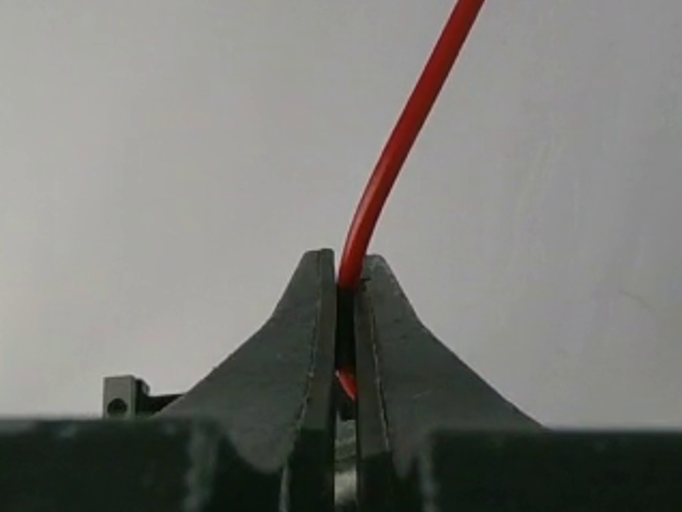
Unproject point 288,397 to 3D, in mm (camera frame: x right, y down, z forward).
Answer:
(-5, 14, 84)

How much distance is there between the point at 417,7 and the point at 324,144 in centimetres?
13.7

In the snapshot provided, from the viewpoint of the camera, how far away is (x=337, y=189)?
71.7cm

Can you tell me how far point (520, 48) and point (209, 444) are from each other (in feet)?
2.25

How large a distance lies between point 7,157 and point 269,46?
248 mm

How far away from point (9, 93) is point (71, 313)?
0.20 m

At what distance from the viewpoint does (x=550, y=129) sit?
0.70m

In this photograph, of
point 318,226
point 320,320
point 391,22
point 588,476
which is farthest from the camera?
point 318,226

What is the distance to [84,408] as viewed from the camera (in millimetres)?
793

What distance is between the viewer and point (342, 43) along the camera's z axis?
2.232ft

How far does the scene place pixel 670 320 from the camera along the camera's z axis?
747 millimetres

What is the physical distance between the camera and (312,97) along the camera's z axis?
695 millimetres

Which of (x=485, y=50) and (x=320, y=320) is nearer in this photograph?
(x=320, y=320)

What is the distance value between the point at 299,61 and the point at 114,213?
20.9cm

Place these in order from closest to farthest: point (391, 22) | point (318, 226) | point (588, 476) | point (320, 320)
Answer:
point (588, 476)
point (320, 320)
point (391, 22)
point (318, 226)

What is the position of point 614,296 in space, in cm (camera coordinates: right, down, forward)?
(24.2, 3.5, 74.3)

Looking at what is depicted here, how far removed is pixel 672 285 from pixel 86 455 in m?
0.77

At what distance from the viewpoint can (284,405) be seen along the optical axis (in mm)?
82

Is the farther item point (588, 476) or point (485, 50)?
point (485, 50)

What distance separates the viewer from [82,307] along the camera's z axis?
0.76 meters

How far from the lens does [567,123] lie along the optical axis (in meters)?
0.70

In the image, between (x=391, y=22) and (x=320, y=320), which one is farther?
(x=391, y=22)

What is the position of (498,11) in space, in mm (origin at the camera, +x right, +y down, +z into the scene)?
(130, -201, 672)
